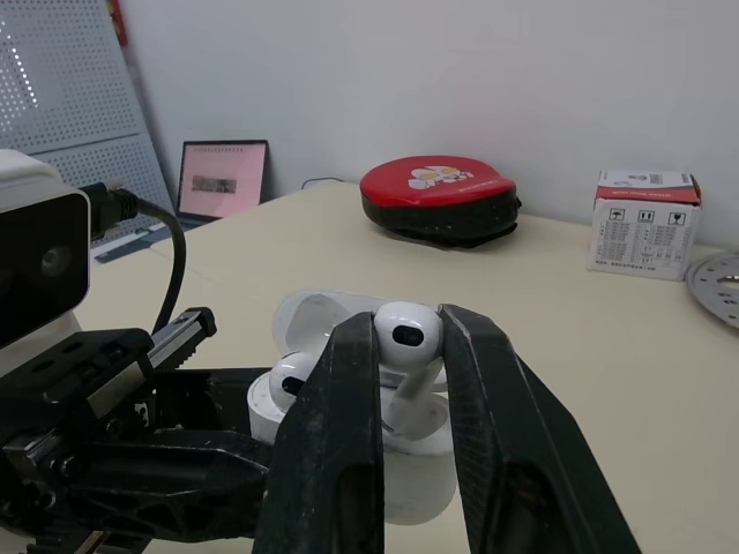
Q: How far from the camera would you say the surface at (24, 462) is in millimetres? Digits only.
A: 107
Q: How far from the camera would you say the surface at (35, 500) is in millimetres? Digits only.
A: 116
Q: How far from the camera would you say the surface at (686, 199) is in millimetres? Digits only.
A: 460
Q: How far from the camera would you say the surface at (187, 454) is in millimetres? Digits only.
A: 108
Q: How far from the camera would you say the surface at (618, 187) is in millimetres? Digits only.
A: 508
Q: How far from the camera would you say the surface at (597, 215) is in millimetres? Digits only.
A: 497
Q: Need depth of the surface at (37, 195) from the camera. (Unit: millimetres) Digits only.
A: 117
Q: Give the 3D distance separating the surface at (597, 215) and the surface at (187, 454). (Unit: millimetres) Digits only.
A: 502
